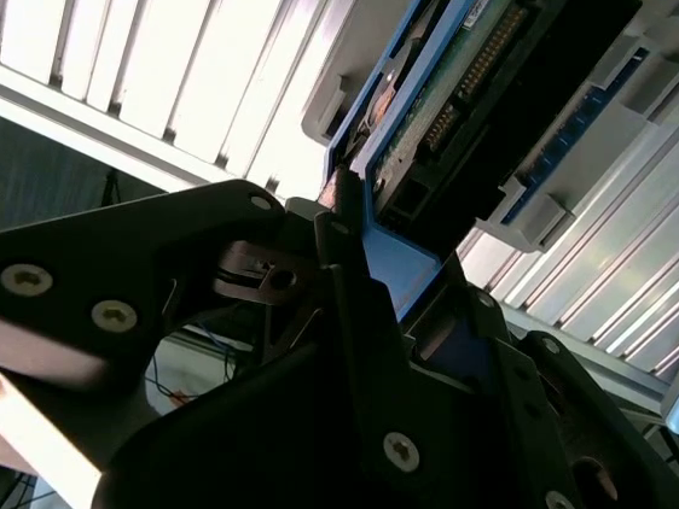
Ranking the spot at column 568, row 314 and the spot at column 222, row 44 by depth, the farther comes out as the spot at column 568, row 314.
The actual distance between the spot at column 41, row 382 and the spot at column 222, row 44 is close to 11.4 inches.
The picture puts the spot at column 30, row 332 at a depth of 2.5 inches.
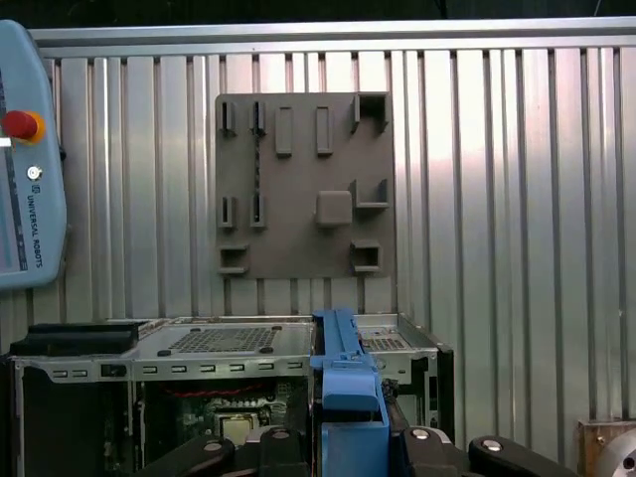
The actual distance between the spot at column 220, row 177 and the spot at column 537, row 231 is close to 15.1 inches.
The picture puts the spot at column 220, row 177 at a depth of 18.1 inches.
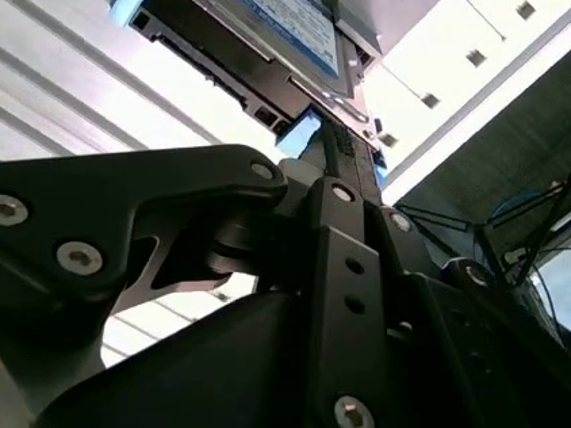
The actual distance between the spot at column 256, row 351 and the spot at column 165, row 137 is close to 12.6 inches.
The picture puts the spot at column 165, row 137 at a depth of 14.9 inches.
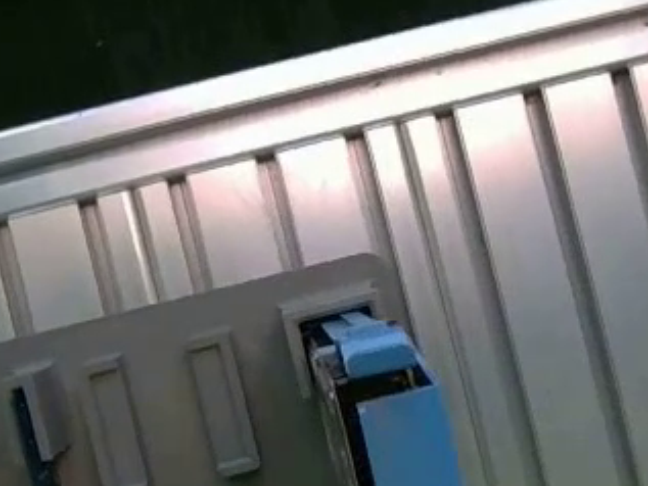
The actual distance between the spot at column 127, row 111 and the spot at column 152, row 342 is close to 3.9 inches.
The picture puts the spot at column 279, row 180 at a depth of 13.9 inches.
